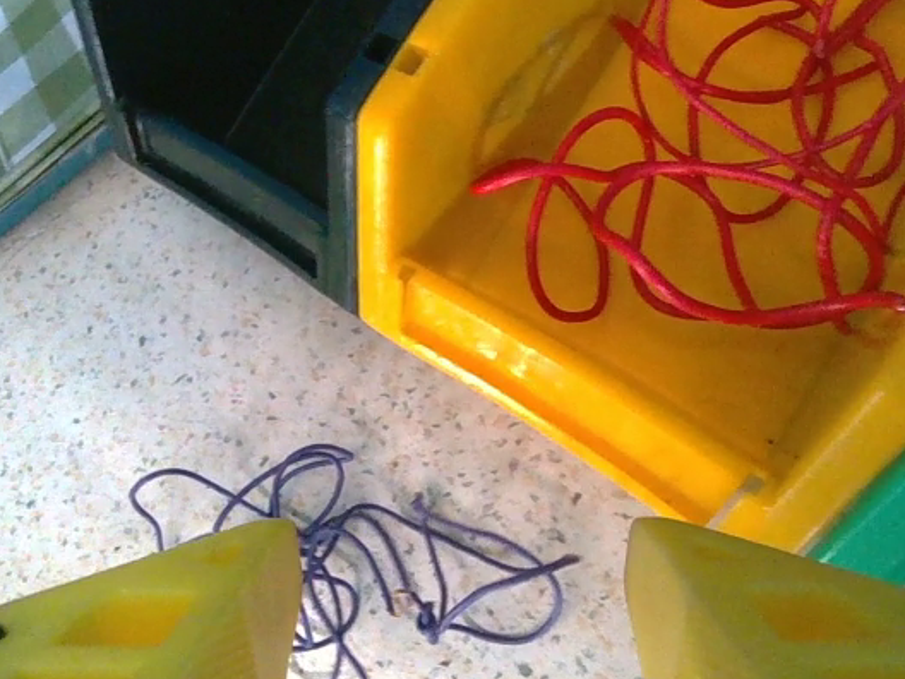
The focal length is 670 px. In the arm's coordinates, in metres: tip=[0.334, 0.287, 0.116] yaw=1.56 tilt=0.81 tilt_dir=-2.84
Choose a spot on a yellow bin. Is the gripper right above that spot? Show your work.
Yellow bin: pixel (523, 55)
Where the gripper would land: (573, 531)
Offset right in the image ≈ 0.003 m
Offset up in the image ≈ 0.116 m
Image right, in the arm's axes = (cos(yaw), sin(yaw)) = (cos(1.56), sin(1.56)) = (0.011, 1.000)
Image up, in the arm's axes = (-sin(yaw), cos(yaw)) = (-1.000, 0.011)
Move = offset right × image right + offset up × image up = 0.003 × (0.011, 1.000) + 0.116 × (-1.000, 0.011) = (-0.116, 0.004) m
Goal = tip + move = (0.334, 0.287) + (-0.116, 0.004) = (0.218, 0.291) m
Distance to move = √((-0.116)² + 0.004²) = 0.116 m
Lined up (within 0.02 m)? 0.116 ≥ 0.02, so no
